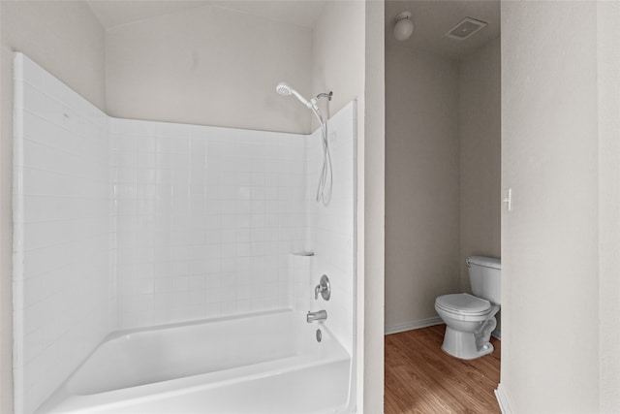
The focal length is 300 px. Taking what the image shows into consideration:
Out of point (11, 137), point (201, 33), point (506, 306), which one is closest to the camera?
point (11, 137)

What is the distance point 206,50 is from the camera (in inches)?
78.9

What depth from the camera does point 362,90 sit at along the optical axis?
57.3 inches

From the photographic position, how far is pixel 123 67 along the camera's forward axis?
1.86 m

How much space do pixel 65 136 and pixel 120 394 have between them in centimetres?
115

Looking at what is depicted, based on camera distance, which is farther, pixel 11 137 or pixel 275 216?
pixel 275 216

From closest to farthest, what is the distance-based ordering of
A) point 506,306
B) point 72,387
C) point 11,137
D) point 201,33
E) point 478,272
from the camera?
point 11,137 < point 72,387 < point 506,306 < point 201,33 < point 478,272

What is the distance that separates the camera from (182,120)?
6.46ft

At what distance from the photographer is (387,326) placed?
2709mm

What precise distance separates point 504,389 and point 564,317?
0.89 metres

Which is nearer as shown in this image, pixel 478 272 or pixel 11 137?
pixel 11 137

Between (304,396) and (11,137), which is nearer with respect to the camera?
(11,137)

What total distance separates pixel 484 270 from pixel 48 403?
112 inches

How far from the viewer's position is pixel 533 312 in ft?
4.31

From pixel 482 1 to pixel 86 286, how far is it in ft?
10.1

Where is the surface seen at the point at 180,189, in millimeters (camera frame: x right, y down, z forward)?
(-839, -113, 1942)

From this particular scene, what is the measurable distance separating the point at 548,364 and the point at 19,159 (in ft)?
7.09

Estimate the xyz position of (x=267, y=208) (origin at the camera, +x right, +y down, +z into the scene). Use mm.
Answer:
(-300, 14, 2133)

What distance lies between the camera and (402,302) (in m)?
2.76

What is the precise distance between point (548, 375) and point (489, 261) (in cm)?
145

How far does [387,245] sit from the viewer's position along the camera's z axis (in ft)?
8.85

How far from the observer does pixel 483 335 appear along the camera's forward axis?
2395 mm

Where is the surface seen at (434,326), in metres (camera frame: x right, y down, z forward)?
(1.18, 1.13, 2.84)
